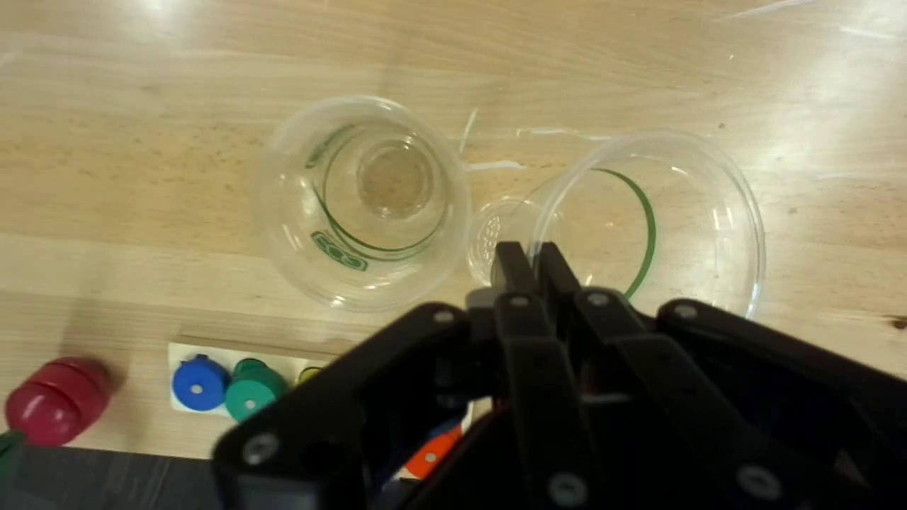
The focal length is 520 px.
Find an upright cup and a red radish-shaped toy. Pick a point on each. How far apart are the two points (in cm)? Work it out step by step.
Upright cup: pixel (364, 205), depth: about 33.6 cm
Red radish-shaped toy: pixel (64, 399), depth: about 34.0 cm
Gap across the image: about 23.3 cm
Depth gap = 34.0 - 33.6 = 0.4 cm
Total distance = sqrt(gap across the image^2 + depth gap^2) = sqrt(23.3^2 + 0.4^2) = 23.3 cm
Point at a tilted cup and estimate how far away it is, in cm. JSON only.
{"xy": [631, 219], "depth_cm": 34.4}
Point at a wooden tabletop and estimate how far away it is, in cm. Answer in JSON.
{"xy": [602, 57], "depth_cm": 30.9}
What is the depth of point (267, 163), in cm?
33.5
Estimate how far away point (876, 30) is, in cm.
29.7
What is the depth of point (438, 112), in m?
0.320
